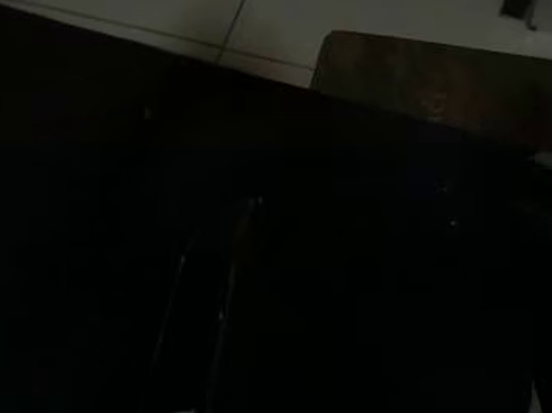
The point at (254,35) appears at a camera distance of 0.868 m.
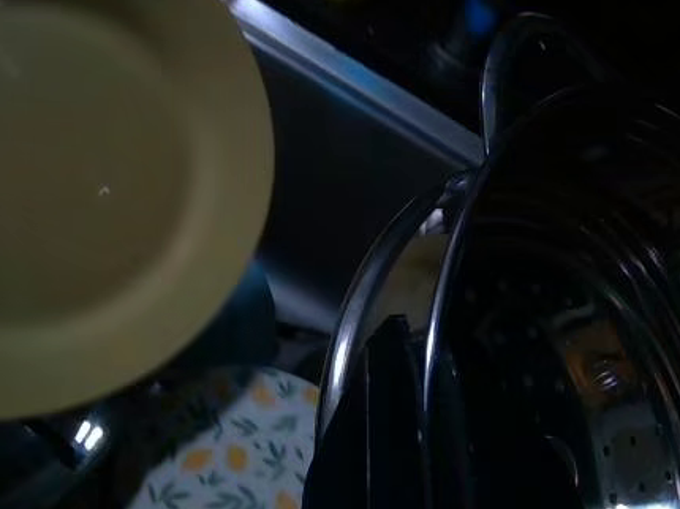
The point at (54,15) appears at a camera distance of 0.271 m.
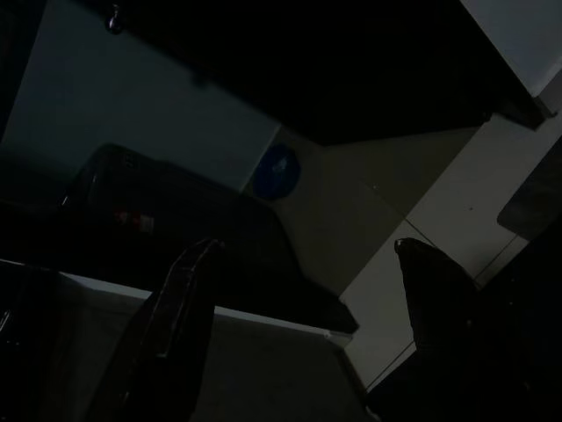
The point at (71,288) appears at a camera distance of 0.651 m.
